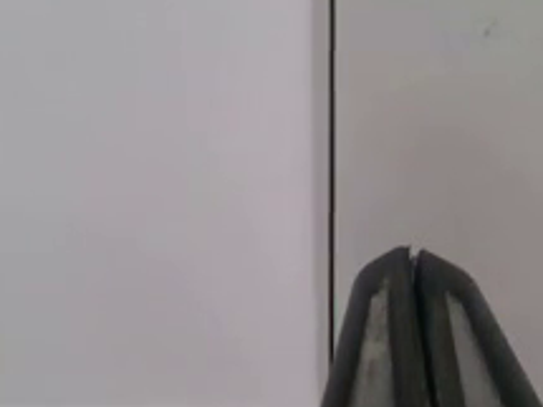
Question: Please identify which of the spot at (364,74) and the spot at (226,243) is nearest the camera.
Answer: The spot at (364,74).

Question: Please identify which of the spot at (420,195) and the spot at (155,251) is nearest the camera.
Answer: The spot at (420,195).

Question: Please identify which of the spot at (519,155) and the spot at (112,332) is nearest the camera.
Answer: The spot at (519,155).

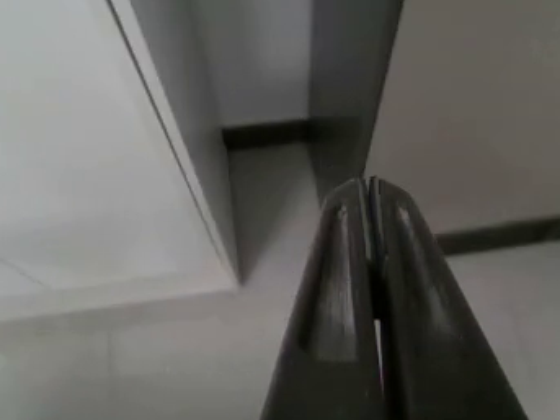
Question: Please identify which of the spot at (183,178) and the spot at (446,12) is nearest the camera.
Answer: The spot at (446,12).

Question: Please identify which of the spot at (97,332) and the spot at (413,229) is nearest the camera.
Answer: The spot at (413,229).

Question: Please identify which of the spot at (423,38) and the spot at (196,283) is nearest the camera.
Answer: The spot at (423,38).

